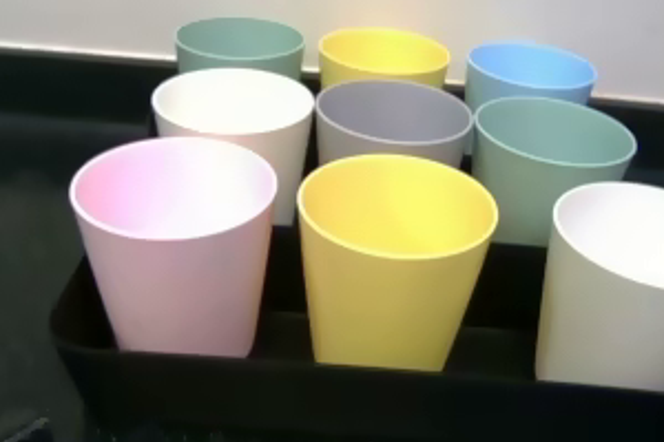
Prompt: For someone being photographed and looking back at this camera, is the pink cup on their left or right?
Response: Right.

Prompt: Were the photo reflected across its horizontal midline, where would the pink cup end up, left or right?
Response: Left.

